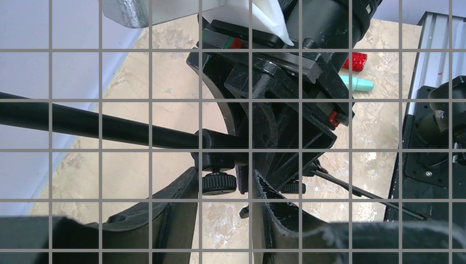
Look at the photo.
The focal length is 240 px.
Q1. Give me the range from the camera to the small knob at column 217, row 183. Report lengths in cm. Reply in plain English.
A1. The depth of the small knob at column 217, row 183 is 12.6 centimeters.

